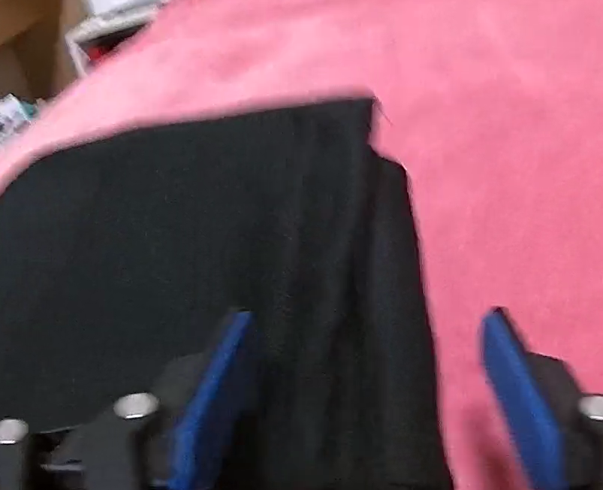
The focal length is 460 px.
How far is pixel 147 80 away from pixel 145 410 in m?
0.544

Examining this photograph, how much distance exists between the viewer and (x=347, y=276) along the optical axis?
146 mm

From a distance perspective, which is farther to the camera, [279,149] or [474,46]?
[474,46]

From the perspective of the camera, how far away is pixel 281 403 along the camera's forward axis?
0.122 meters

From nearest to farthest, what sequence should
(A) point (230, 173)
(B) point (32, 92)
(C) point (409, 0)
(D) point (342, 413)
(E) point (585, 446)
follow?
(E) point (585, 446)
(D) point (342, 413)
(A) point (230, 173)
(C) point (409, 0)
(B) point (32, 92)

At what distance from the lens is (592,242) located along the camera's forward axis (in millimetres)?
200

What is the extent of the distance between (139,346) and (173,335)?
0.014 meters

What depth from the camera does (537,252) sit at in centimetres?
20.6

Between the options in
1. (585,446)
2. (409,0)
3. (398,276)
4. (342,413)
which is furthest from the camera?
(409,0)

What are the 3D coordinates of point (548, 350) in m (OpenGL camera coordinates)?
(0.100, -0.046, -0.167)

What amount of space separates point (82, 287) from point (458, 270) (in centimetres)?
16.9

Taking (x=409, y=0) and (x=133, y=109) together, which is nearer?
(x=133, y=109)

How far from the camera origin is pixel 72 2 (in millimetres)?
1646

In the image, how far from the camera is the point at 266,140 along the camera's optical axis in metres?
0.211

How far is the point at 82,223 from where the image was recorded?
0.668 feet

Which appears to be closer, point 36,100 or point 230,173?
point 230,173

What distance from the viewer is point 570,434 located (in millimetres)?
66

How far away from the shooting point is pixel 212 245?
171 millimetres

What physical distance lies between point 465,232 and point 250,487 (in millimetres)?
169

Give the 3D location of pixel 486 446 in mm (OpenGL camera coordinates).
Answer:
(64, -75, -146)

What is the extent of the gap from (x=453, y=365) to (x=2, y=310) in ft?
0.663

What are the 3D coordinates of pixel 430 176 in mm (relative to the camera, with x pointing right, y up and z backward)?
(77, 40, -265)

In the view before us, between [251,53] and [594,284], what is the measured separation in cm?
46.3
